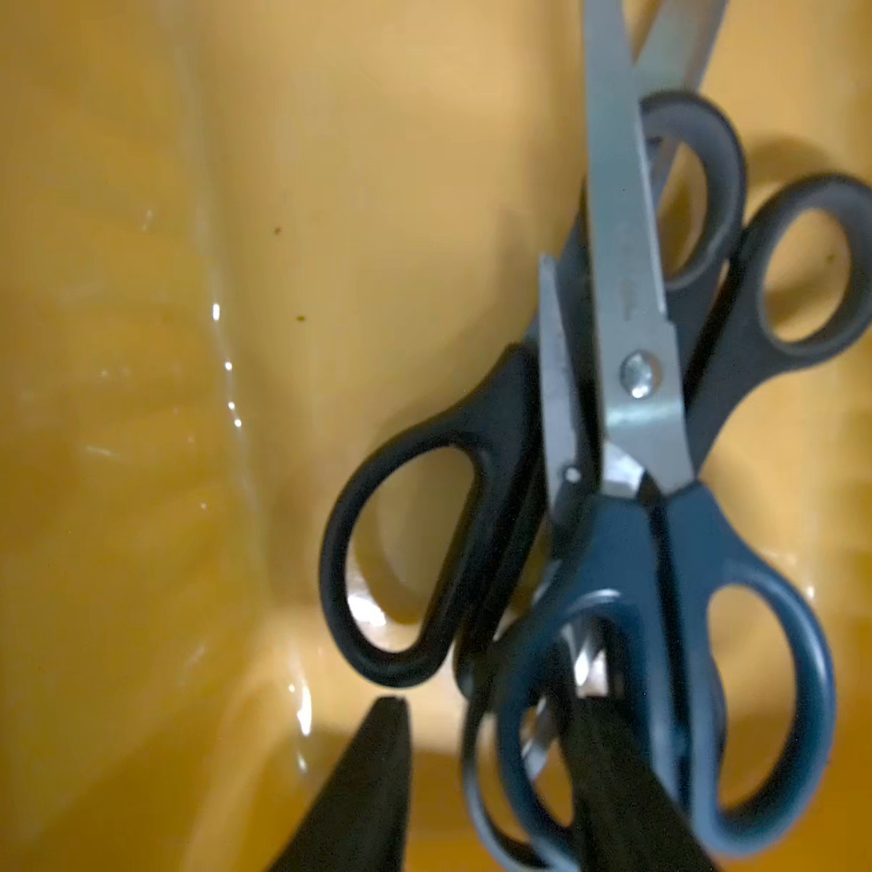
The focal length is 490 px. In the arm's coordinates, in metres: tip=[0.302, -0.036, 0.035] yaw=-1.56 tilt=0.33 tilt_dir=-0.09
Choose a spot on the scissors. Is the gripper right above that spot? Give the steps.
Scissors: at (491, 425)
Spot straight below the gripper: (489, 721)
Offset right in the picture ≈ 0.001 m
Offset up in the picture ≈ 0.053 m
Picture right, in the arm's axes = (cos(yaw), sin(yaw)) = (cos(-1.56), sin(-1.56)) = (0.011, -1.000)
Picture up, in the arm's axes = (-sin(yaw), cos(yaw)) = (1.000, 0.011)
Move = offset right · picture right + offset up · picture up = 0.001 · (0.011, -1.000) + 0.053 · (1.000, 0.011) = (0.053, 0.000) m
Target = tip + move = (0.302, -0.036) + (0.053, 0.000) = (0.355, -0.036) m
Length of the move = √(0.053² + 0.000²) = 0.053 m
Lined up (within 0.02 m)? 0.053 ≥ 0.02, so no
